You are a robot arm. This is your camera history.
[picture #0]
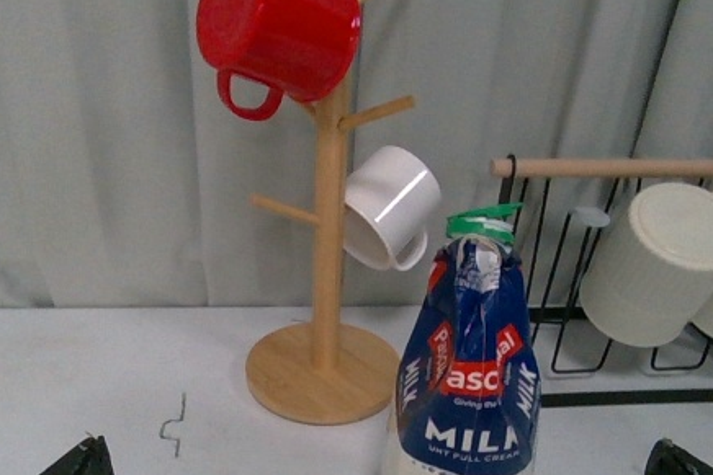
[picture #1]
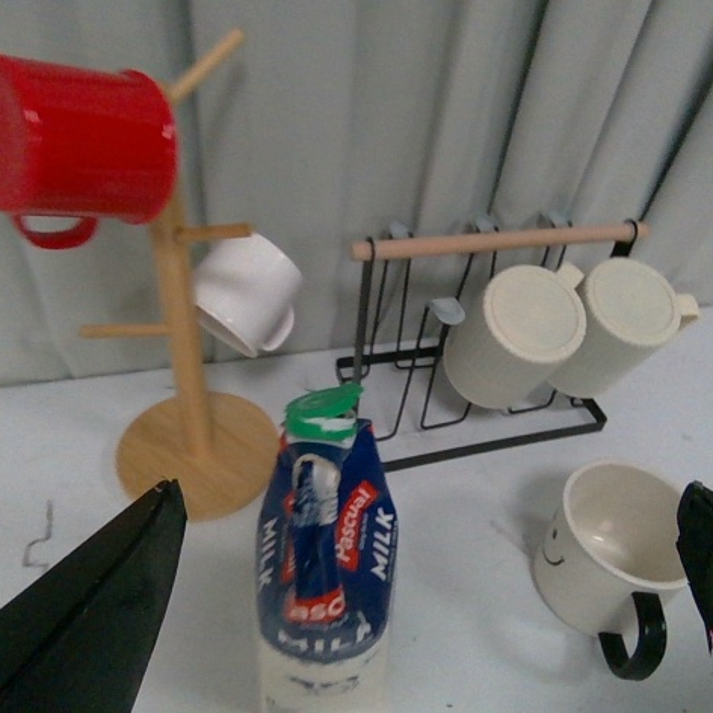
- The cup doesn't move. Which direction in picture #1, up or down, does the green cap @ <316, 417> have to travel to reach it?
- Down.
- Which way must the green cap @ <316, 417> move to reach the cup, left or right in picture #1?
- Right.
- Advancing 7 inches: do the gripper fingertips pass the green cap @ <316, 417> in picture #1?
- Yep.
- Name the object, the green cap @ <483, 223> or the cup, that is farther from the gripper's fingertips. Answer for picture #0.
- The cup.
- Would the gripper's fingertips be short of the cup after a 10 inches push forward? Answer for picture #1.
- Nope.
